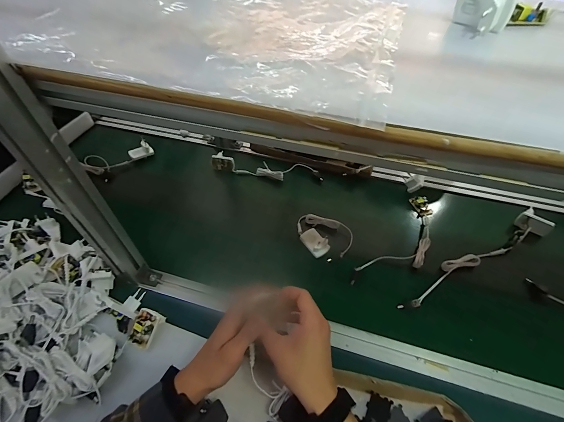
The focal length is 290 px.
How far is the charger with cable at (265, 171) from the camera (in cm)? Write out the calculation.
Opposite edges: (211, 160), (322, 177)
Actual size ≈ 29.2 cm
Size in the image = √((322 - 211)² + (177 - 160)²) = 112 px
Distance = focal length × actual size / size in the image = 290 × 29.2 / 112 = 75.6 cm
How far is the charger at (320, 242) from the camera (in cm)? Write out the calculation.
Opposite edges: (298, 235), (353, 235)
Actual size ≈ 11.5 cm
Size in the image = 353 - 298 = 55 px
Distance = focal length × actual size / size in the image = 290 × 11.5 / 55 = 60.6 cm
